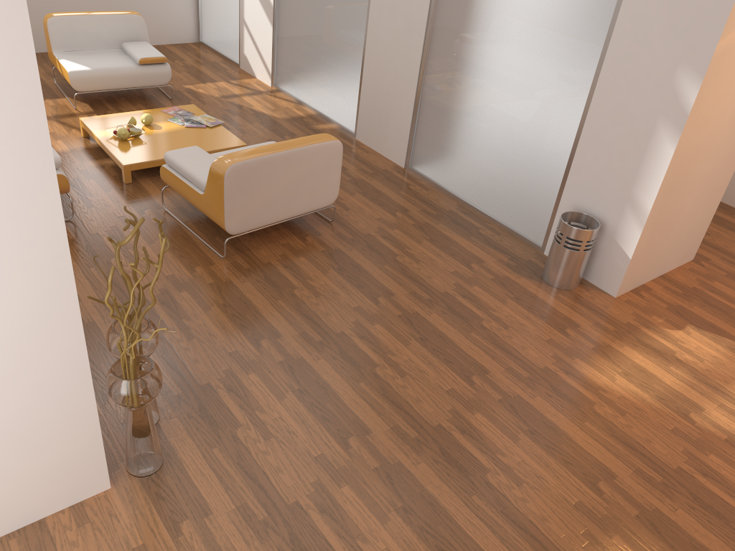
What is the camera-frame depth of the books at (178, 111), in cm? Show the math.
Edge pixels: (161, 110), (195, 115)
True span parallel to the image plane ≈ 29.5 cm
Span in the image = sqrt((195 - 161)^2 + (115 - 110)^2) = 34 px
Focal length ≈ 640 px
Depth = focal length * true span / span in the image = 640 * 29.5 / 34 = 555.3 cm
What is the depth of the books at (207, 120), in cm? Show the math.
Edge pixels: (191, 117), (223, 121)
True span parallel to the image plane ≈ 27.9 cm
Span in the image = sqrt((223 - 191)^2 + (121 - 117)^2) = 32 px
Depth = focal length * true span / span in the image = 640 * 27.9 / 32 = 558.0 cm
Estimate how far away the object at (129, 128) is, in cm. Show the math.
Edge pixels: (105, 130), (145, 132)
True span parallel to the image plane ≈ 31.6 cm
Span in the image = sqrt((145 - 105)^2 + (132 - 130)^2) = 40 px
Depth = focal length * true span / span in the image = 640 * 31.6 / 40 = 505.6 cm
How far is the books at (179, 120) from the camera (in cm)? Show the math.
Edge pixels: (167, 119), (184, 122)
True span parallel to the image plane ≈ 15.0 cm
Span in the image = sqrt((184 - 167)^2 + (122 - 119)^2) = 17 px
Depth = focal length * true span / span in the image = 640 * 15.0 / 17 = 564.7 cm
